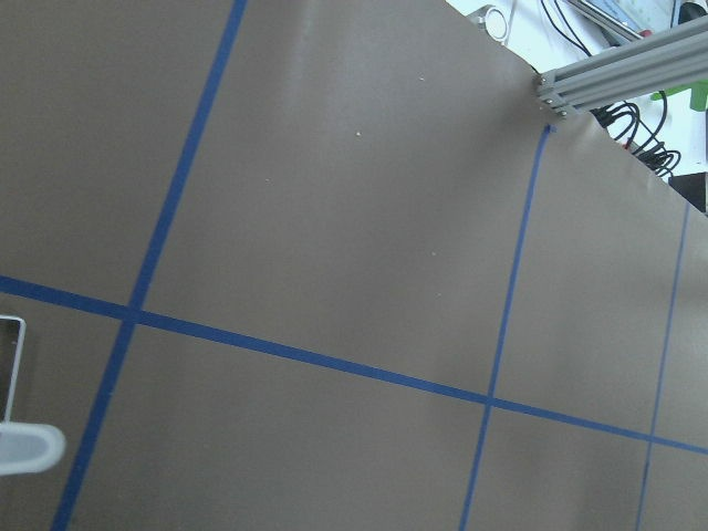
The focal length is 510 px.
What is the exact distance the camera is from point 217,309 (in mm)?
407

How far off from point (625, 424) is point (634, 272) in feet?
0.723

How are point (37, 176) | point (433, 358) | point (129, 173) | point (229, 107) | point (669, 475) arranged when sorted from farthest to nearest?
point (669, 475) > point (433, 358) > point (229, 107) > point (129, 173) > point (37, 176)

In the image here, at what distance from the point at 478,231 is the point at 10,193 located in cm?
43.5

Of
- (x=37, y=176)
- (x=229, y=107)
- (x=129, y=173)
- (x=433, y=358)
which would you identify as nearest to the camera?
(x=37, y=176)

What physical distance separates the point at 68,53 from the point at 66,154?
0.069 metres

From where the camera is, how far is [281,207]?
1.438ft

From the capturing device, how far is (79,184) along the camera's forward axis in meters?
0.353

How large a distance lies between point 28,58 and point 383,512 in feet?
1.560

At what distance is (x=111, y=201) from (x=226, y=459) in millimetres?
217

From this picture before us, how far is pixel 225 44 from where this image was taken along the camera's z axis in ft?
1.352

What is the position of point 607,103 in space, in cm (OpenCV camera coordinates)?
(30.0, -19.4, 60.6)

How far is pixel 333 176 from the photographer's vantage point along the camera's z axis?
468 mm

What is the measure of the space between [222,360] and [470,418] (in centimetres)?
29.4

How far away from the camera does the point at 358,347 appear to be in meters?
0.482

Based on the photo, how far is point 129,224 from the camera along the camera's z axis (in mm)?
371

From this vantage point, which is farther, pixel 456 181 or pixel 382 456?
pixel 456 181

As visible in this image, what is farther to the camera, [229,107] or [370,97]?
[370,97]

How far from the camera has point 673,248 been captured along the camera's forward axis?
0.820m

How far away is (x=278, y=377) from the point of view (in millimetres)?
436

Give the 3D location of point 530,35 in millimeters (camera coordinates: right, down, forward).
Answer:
(260, -342, 756)

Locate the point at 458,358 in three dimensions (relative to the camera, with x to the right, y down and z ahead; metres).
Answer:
(0.113, 0.099, 0.554)

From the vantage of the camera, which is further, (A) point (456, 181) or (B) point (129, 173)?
(A) point (456, 181)
